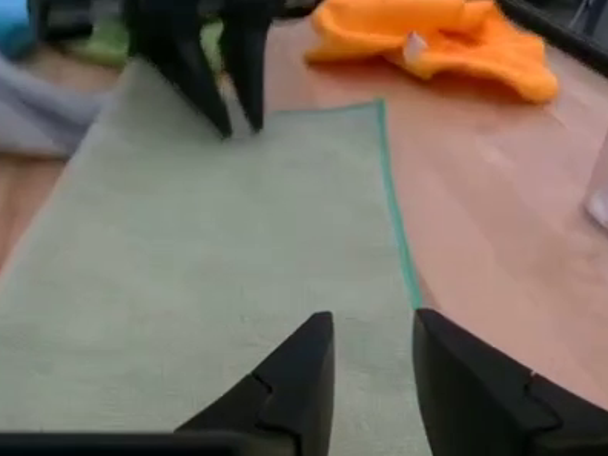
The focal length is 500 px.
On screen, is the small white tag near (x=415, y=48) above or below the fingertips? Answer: above
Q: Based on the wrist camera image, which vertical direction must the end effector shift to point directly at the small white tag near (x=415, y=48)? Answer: up
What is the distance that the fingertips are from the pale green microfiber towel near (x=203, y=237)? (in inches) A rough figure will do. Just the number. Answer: 6
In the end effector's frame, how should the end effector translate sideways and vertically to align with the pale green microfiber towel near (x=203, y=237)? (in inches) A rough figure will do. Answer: left 3 and down 1
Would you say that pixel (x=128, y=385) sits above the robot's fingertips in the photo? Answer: no
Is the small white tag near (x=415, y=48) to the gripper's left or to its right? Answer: right
